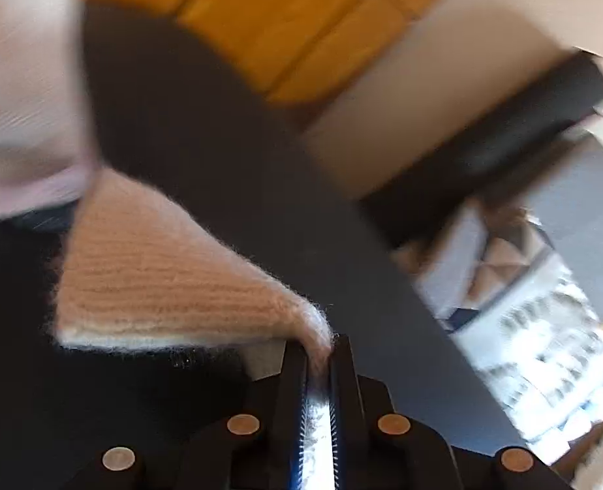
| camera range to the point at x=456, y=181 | 888 millimetres. |
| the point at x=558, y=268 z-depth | 689 millimetres. |
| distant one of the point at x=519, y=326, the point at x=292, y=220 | The point at x=519, y=326. |
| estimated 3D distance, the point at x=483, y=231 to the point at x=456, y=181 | 173 millimetres. |
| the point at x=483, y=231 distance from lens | 768 millimetres. |
